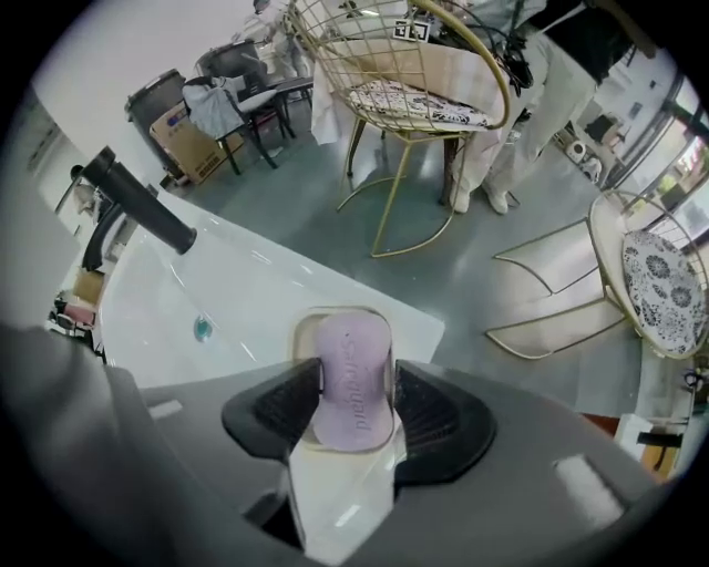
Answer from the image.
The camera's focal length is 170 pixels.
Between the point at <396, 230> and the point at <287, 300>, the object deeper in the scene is the point at <396, 230>.
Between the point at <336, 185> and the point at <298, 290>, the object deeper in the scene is the point at <336, 185>.
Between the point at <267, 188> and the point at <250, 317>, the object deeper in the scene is the point at <267, 188>.
